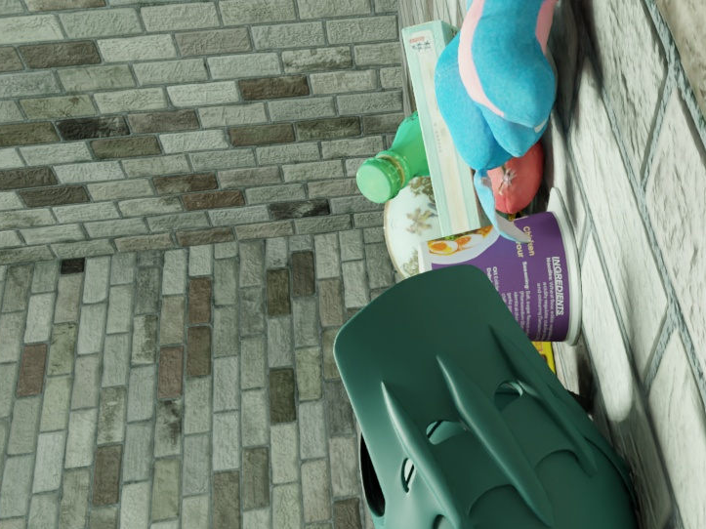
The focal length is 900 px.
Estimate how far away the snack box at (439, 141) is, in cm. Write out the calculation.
Edges: (424, 23), (466, 231)
Real size ≈ 20.3 cm
Size in pixels = √((466 - 424)² + (231 - 23)²) = 212 px
Distance from the camera = focal length × real size / size in pixels = 900 × 20.3 / 212 = 86.2 cm
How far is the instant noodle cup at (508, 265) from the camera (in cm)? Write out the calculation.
Edges: (419, 265), (578, 265)
Real size ≈ 13.6 cm
Size in pixels = 578 - 419 = 159 px
Distance from the camera = focal length × real size / size in pixels = 900 × 13.6 / 159 = 77.0 cm
